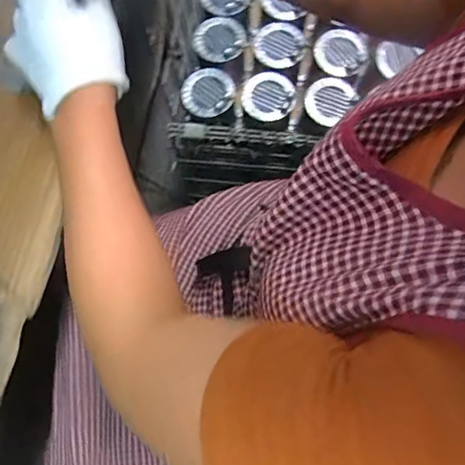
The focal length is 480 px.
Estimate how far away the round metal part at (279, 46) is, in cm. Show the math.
Opposite edges: (253, 44), (305, 44)
True span: about 9.0 cm
Span in the image = 305 - 253 = 52 px
Depth = focal length * true span / span in the image = 480 * 9.0 / 52 = 83.1 cm
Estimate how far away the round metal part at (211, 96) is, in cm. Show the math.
Opposite edges: (180, 93), (235, 93)
True span: about 9.3 cm
Span in the image = 235 - 180 = 55 px
Depth = focal length * true span / span in the image = 480 * 9.3 / 55 = 81.2 cm
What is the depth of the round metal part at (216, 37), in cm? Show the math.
Opposite edges: (192, 41), (246, 41)
True span: about 9.3 cm
Span in the image = 246 - 192 = 54 px
Depth = focal length * true span / span in the image = 480 * 9.3 / 54 = 82.7 cm
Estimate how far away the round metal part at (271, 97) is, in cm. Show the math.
Opposite edges: (241, 97), (294, 97)
True span: about 9.0 cm
Span in the image = 294 - 241 = 53 px
Depth = focal length * true span / span in the image = 480 * 9.0 / 53 = 81.5 cm
